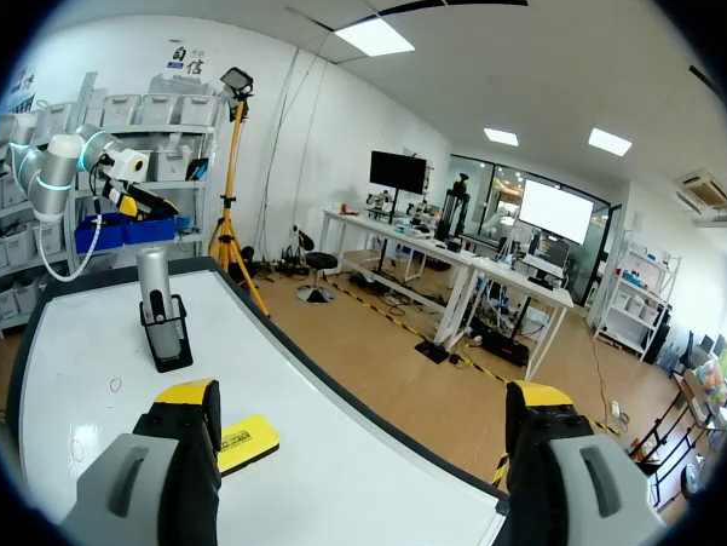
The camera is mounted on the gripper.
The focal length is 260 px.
Say the depth of the surface at (x=192, y=153). Measure in m. Return JSON.
=> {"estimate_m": 1.54}
Please tell me the depth of the surface at (x=247, y=259) as seen from the camera. Measure in m. Return JSON.
=> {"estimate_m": 2.01}
What's the range from the camera to the surface at (x=451, y=339)? Measure in m. Return JSON.
=> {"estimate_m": 1.92}
Need to know if the surface at (x=244, y=116) is further from the camera than the surface at (x=474, y=409). Return JSON.
=> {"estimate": true}
Could you work out the distance between the surface at (x=157, y=177) and the surface at (x=474, y=409)? Measure in m. Return JSON.
=> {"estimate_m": 2.59}
Check whether the distance from the camera to the surface at (x=157, y=177) is below 2m. Return JSON.
=> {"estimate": true}
Give me the depth of the surface at (x=280, y=213). Measure in m. Return JSON.
=> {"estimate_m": 2.72}
Can you estimate how far the surface at (x=247, y=259) is from the surface at (x=192, y=153)? Measure in m. Return JSON.
=> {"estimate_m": 1.04}
